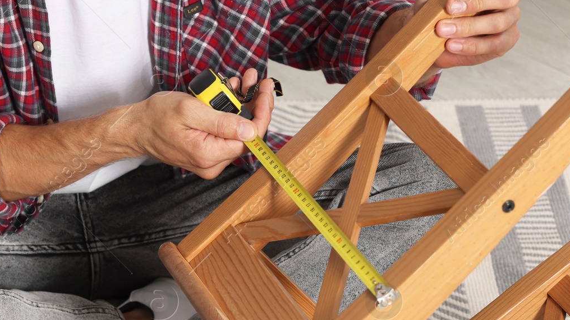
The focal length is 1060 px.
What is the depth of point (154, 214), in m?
1.37
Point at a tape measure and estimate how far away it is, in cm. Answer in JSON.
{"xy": [294, 188], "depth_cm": 107.3}
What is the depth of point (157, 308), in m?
1.40
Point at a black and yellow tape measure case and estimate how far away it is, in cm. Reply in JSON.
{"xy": [217, 93], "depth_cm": 110.8}
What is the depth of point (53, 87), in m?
1.29
